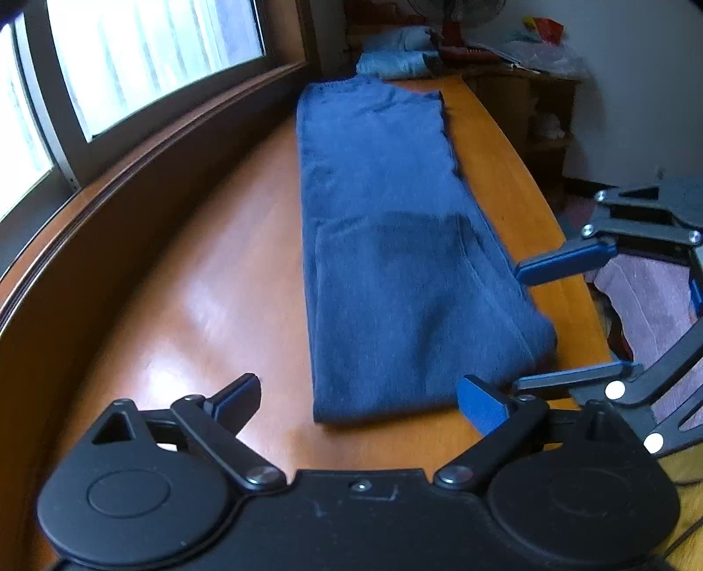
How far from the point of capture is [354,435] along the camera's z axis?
162 mm

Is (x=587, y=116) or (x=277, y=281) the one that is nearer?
(x=277, y=281)

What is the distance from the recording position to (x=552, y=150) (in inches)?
58.48

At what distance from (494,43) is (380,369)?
6.288ft

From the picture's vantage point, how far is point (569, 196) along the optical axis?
1704 mm

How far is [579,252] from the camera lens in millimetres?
136

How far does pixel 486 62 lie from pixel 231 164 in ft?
4.572

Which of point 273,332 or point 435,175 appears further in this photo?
point 435,175

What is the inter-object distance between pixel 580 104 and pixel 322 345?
2031 millimetres

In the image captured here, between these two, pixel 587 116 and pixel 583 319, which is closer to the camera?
pixel 583 319

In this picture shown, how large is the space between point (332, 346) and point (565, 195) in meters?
2.118

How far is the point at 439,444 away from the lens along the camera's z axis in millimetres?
153

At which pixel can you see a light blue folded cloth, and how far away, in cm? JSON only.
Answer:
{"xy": [396, 62], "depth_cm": 76.8}

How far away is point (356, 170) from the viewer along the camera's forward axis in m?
0.344

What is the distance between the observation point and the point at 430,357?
0.590 feet

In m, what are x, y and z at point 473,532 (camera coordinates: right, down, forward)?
(0.019, 0.040, 0.042)

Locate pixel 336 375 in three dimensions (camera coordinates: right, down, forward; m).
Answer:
(-0.015, 0.044, 0.176)

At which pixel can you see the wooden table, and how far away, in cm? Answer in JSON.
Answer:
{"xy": [184, 281], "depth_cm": 26.8}

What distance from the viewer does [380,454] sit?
153mm

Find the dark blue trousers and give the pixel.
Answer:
[396,264]
